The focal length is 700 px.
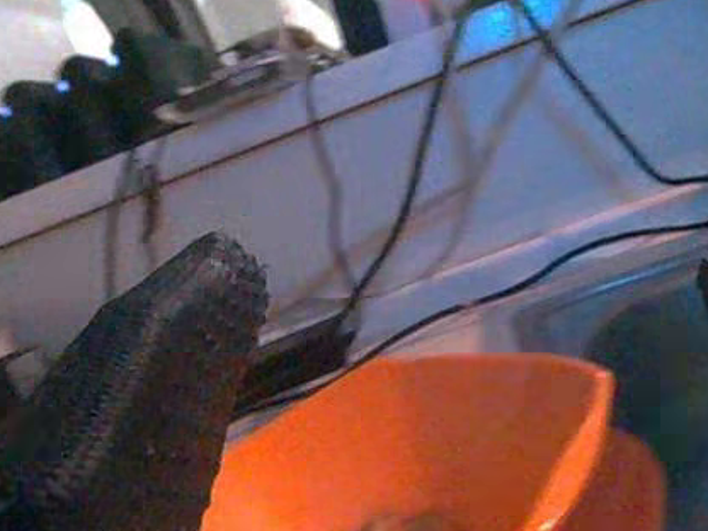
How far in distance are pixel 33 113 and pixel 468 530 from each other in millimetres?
598

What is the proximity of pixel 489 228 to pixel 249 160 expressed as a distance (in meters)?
0.216

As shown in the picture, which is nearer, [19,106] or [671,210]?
[671,210]

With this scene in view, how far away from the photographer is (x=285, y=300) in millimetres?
627

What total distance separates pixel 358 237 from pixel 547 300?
0.556 ft

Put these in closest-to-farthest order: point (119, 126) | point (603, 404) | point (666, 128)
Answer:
point (603, 404)
point (666, 128)
point (119, 126)

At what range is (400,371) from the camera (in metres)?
0.351

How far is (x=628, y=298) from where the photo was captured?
48.8 cm

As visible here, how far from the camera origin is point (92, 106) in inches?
26.55

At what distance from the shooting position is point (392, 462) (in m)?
0.334

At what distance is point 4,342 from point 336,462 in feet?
1.395

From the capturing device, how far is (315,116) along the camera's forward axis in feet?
1.880

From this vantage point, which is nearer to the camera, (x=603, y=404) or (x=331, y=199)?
(x=603, y=404)

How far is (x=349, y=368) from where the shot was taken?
0.564 meters

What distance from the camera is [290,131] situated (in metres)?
0.582

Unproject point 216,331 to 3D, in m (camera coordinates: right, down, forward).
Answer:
(-0.018, 0.008, 0.093)

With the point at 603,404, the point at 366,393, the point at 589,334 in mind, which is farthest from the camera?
the point at 589,334

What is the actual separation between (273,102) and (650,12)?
317mm

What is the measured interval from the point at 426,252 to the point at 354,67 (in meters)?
0.172

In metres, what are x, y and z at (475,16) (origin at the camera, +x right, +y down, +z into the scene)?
(0.096, -0.200, 0.534)

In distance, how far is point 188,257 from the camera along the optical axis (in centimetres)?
9.6

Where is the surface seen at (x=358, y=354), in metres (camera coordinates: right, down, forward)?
(0.003, 0.076, 0.600)

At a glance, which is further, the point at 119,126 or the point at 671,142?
the point at 119,126
